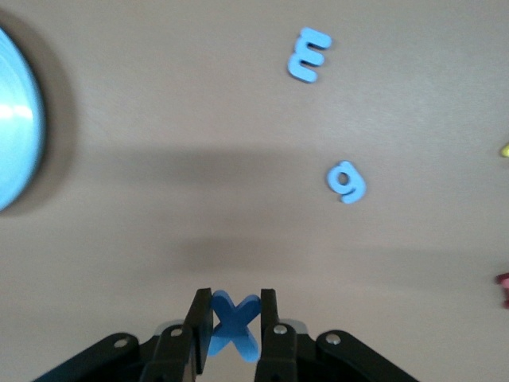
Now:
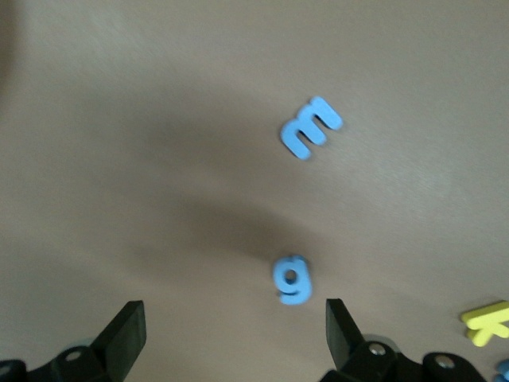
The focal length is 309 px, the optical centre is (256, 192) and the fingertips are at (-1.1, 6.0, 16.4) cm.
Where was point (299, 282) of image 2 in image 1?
[352, 180]
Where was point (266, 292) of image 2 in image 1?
[329, 200]
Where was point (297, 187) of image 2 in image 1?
[318, 106]
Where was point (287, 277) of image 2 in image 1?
[341, 180]
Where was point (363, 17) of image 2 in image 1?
out of view
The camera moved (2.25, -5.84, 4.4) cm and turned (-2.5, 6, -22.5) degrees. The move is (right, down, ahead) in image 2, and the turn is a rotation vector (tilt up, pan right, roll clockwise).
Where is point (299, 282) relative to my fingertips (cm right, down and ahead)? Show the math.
In image 1: (352, 180)
Lens distortion: small
Without the rotation = (352, 180) rotated by (2.5, -6, 22.5) degrees = (318, 198)
Shift in y = 198 - 282 = -84 px
Pixels from centre = 198 - 192 = 6 px
Depth = (focal length * move down - pixels from centre * move ahead) / shift = (309 * (-5.84) - 6 * 4.4) / (-84) = (-1804.56 - 26.4) / (-84) = -1830.96 / (-84) = 21.8 cm
Right of the camera = (x - centre x) * depth / focal length = (299 - 256) * 21.8 / 309 = 3.0 cm
Down from the camera = (y - centre y) * depth / focal length = (282 - 192) * 21.8 / 309 = 6.3 cm
Offset = (right, down, depth) - fingertips = (3.0, 6.3, 21.8) - (-1.1, 6.0, 16.4) = (4.1, 0.3, 5.4) cm
Between the fingers? no
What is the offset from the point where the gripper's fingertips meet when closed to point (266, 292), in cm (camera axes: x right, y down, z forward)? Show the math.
In image 1: (329, 200)
Lens distortion: small
Without the rotation = (329, 200) rotated by (2.5, -6, 22.5) degrees = (290, 207)
Shift in y = 207 - 292 = -85 px
Pixels from centre = 207 - 192 = 15 px
Depth = (focal length * move down - pixels from centre * move ahead) / shift = (309 * (-5.84) - 15 * 4.4) / (-85) = (-1804.56 - 66) / (-85) = -1870.56 / (-85) = 22.0 cm
Right of the camera = (x - centre x) * depth / focal length = (266 - 256) * 22.0 / 309 = 0.7 cm
Down from the camera = (y - centre y) * depth / focal length = (292 - 192) * 22.0 / 309 = 7.1 cm
Offset = (right, down, depth) - fingertips = (0.7, 7.1, 22.0) - (-1.1, 6.0, 16.4) = (1.8, 1.1, 5.6) cm
Between the fingers? no
